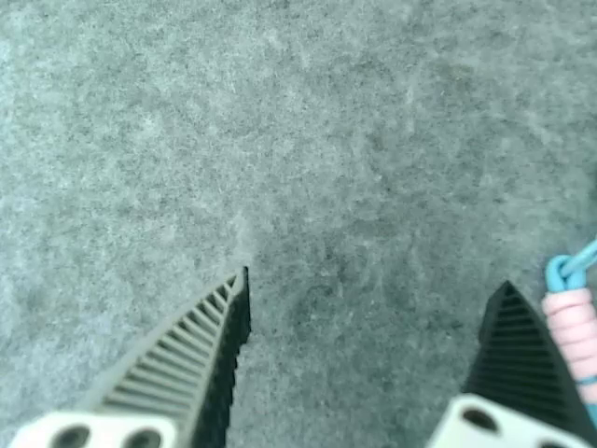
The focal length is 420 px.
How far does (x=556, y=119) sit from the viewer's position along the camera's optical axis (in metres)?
0.14

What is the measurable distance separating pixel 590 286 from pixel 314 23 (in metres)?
0.13

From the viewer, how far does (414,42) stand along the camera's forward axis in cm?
15.4

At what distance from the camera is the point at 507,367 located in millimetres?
91

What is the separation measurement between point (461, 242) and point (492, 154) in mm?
32

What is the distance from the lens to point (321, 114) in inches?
5.99

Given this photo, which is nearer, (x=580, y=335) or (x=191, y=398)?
(x=191, y=398)

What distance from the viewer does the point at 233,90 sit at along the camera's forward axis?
0.519 feet

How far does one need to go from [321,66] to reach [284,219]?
0.06m

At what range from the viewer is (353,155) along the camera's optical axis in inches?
5.83

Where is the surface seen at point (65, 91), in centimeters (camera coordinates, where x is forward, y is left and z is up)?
(16.8, 9.2, 5.5)

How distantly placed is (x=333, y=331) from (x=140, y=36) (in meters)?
0.14

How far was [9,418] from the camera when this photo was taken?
14.5 centimetres

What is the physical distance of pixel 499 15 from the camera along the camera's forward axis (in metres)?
0.15

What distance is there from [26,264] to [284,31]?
0.13 m

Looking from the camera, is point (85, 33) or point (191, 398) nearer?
point (191, 398)

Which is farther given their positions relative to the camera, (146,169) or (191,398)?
(146,169)

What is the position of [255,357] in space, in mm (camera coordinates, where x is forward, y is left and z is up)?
(140, 14, -43)

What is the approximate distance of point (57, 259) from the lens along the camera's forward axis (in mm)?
155

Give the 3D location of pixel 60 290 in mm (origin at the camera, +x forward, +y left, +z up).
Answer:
(153, 86, -22)

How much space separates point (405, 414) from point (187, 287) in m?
0.08
